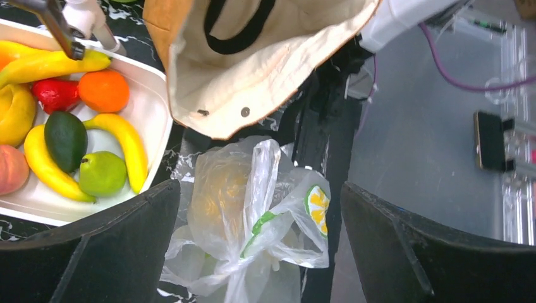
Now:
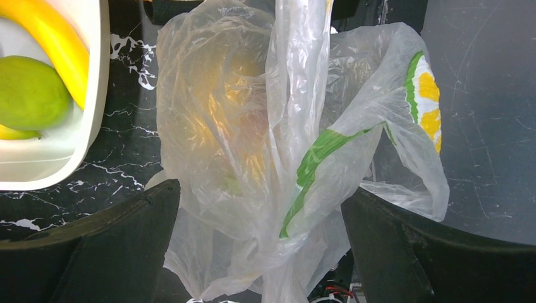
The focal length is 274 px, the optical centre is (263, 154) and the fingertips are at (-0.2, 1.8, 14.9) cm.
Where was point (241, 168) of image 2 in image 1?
[228, 225]
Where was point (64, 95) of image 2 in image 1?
[125, 177]
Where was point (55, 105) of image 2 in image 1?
[119, 182]
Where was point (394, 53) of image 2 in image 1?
[303, 183]
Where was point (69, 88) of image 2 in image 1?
[130, 173]
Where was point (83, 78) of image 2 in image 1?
[140, 169]
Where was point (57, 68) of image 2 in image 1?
[127, 161]
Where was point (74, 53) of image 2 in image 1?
[139, 155]
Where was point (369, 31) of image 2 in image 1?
[299, 171]
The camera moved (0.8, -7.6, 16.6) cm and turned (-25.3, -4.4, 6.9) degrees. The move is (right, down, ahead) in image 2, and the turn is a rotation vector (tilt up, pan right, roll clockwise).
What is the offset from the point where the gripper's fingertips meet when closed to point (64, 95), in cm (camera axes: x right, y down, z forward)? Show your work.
In image 1: (125, 177)
Lens distortion: small
Corrected for the turn = (125, 177) rotated by (25.3, 4.4, -6.9) degrees = (141, 69)
Disparity in x = 141 - 64 = 77 px
Pixels from centre = 141 - 263 = -122 px
Depth = (focal length * move right - pixels from centre * move ahead) / disparity = (274 * 0.8 - (-122) * 16.6) / 77 = (219.2 - (-2025.2)) / 77 = 2244.4 / 77 = 29.1 cm
Right of the camera ~ -21.4 cm
Down from the camera ~ -6.3 cm
Offset = (right, down, depth) - fingertips = (-21.4, -6.3, 29.1) - (-0.2, 1.8, 14.9) = (-21.2, -8.1, 14.2) cm
If I closed now, would that point be between the fingertips? no
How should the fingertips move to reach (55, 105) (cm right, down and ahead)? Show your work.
In image 1: (119, 182)
Lens distortion: small
Corrected for the turn = (119, 182) rotated by (25.3, 4.4, -6.9) degrees = (137, 75)
Disparity in x = 137 - 55 = 82 px
Pixels from centre = 137 - 263 = -126 px
Depth = (focal length * move right - pixels from centre * move ahead) / disparity = (274 * 0.8 - (-126) * 16.6) / 82 = (219.2 - (-2091.6)) / 82 = 2310.8 / 82 = 28.2 cm
Right of the camera ~ -21.7 cm
Down from the camera ~ -5.1 cm
Offset = (right, down, depth) - fingertips = (-21.7, -5.1, 28.2) - (-0.2, 1.8, 14.9) = (-21.5, -6.9, 13.3) cm
If I closed now, would that point be between the fingertips? no
